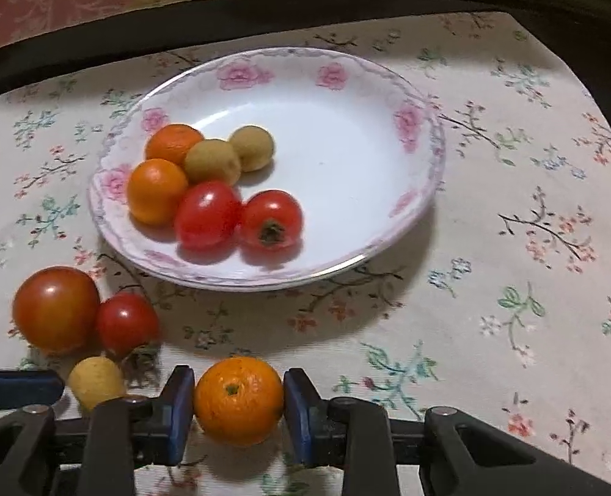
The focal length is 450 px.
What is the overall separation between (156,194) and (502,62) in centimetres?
27.2

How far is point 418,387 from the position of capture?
0.580ft

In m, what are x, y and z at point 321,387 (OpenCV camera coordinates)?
(0.007, 0.056, 0.178)

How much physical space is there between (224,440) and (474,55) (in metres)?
0.31

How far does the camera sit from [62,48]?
34.5cm

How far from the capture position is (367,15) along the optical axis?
0.31 meters

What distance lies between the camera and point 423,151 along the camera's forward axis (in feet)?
0.73

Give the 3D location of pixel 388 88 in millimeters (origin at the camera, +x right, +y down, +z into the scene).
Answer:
(50, -92, 253)

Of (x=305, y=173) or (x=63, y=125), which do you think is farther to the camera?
(x=63, y=125)

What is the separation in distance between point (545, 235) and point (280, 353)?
0.15 m

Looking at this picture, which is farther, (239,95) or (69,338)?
(239,95)

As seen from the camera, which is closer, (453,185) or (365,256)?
(365,256)

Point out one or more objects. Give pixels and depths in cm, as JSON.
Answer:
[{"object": "plate", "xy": [385, 239], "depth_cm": 17.9}]

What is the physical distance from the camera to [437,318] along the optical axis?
19.5 cm

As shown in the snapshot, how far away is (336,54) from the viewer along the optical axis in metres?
0.27

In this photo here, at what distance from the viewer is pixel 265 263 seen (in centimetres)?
20.7

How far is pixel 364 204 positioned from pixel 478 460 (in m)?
0.16

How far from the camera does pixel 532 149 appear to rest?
0.25 metres
